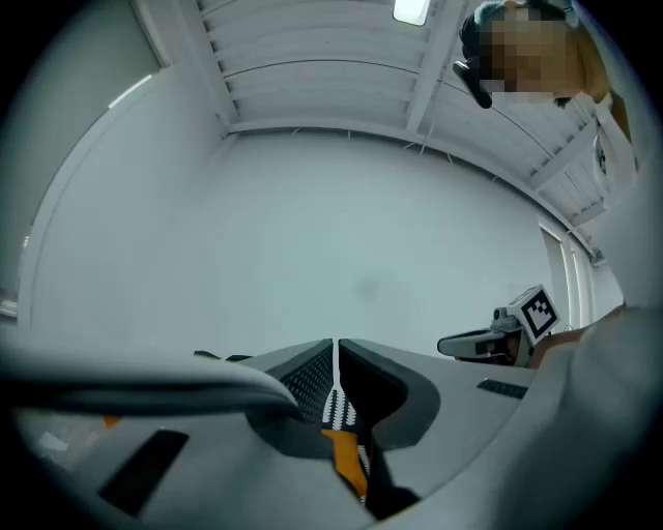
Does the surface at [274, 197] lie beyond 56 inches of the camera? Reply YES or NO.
NO
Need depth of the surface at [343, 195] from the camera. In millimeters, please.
1076
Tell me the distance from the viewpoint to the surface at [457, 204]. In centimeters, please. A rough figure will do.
110
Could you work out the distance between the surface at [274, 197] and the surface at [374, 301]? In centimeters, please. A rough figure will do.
100
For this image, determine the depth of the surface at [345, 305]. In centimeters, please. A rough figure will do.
88
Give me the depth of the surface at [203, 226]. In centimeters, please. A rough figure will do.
98
